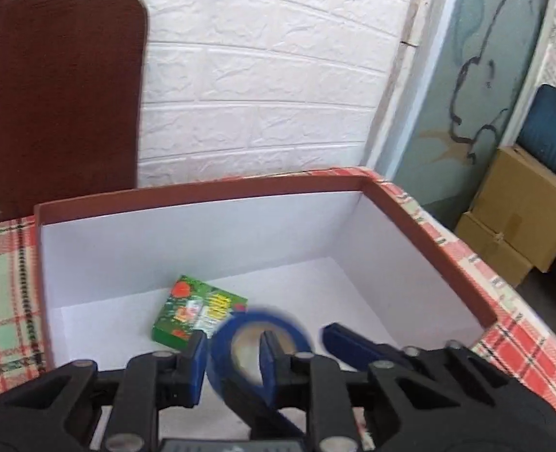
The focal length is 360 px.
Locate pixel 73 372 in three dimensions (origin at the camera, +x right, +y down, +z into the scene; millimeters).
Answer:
(-52, 37, 77)

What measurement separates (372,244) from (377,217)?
0.084 ft

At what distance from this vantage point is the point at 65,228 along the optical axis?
20.1 cm

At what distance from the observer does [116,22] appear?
28.3 centimetres

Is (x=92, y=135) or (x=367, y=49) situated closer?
(x=92, y=135)

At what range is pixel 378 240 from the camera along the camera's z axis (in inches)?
12.66

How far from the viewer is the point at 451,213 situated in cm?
125.0

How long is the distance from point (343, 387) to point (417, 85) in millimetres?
682

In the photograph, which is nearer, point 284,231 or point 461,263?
point 284,231

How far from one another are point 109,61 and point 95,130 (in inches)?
2.88

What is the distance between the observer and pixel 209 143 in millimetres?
468

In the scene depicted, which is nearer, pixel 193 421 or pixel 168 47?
pixel 193 421

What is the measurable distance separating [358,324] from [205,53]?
336 mm

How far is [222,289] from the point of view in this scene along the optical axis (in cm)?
31.0

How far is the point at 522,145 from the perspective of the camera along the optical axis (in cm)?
120.0

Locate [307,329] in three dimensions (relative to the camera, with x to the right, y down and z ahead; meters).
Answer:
(0.026, 0.088, 0.301)

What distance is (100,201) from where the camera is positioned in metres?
0.21
